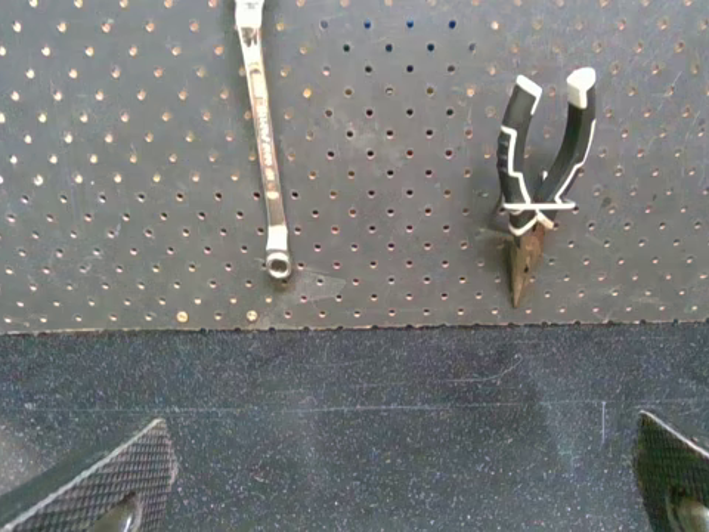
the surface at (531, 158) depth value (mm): 311
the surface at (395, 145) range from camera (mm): 314
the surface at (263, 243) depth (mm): 345
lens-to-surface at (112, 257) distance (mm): 355
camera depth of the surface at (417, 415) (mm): 290
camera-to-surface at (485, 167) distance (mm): 315
